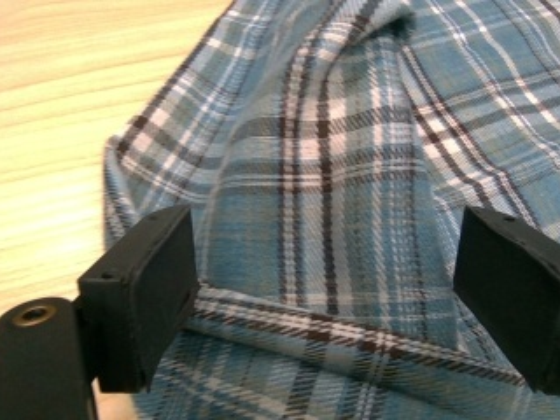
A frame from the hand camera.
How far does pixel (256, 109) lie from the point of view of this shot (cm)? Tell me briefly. 11.5 centimetres.
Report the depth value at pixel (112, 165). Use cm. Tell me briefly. Estimated at 14.2 centimetres.
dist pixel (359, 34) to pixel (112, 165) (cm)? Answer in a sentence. I get 9.7 centimetres.
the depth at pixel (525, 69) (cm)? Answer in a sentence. The depth is 17.5 centimetres.
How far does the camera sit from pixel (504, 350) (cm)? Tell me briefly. 7.7 centimetres.
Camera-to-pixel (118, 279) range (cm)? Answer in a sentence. I'd say 6.4 centimetres.
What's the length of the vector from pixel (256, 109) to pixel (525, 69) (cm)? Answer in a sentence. I get 14.3 centimetres.
